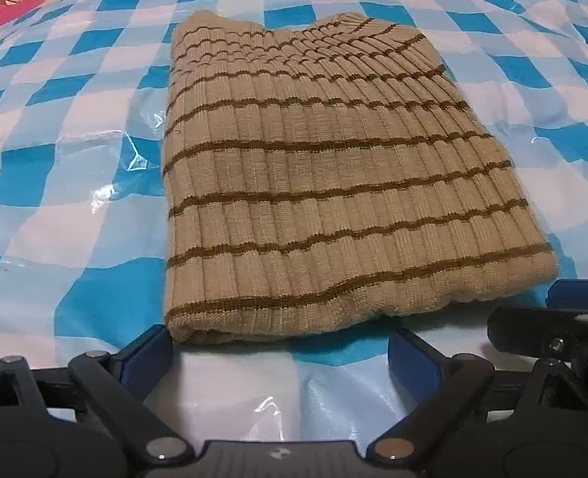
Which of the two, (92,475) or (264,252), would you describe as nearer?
(92,475)

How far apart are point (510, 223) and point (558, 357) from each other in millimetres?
79

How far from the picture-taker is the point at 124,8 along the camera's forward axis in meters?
0.409

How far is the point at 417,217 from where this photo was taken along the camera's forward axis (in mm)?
172

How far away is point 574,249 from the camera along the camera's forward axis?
0.186m

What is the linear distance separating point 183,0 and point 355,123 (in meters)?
0.376

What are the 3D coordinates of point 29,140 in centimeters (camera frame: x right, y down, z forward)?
(-21.2, -8.1, 25.3)

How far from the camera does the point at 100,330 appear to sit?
0.155 m

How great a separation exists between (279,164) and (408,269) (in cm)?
7.9

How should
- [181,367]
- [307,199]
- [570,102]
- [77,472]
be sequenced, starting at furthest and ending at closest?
[570,102] > [307,199] > [181,367] > [77,472]

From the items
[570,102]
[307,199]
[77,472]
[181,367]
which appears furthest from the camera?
[570,102]

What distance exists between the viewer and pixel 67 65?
1.067ft

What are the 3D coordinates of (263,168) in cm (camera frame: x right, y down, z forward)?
(-1.5, -3.3, 18.2)

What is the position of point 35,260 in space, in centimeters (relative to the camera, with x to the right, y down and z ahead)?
(-14.9, 1.2, 18.8)

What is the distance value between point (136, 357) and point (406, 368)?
0.293 feet

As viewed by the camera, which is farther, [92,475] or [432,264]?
[432,264]

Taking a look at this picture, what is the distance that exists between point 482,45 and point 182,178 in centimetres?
35.0

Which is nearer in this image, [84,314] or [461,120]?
[84,314]

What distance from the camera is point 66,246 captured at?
0.653 ft

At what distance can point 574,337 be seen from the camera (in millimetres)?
92

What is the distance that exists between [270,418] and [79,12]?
53.2 centimetres

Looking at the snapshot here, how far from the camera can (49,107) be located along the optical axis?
276 millimetres

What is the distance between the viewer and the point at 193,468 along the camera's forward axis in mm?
54
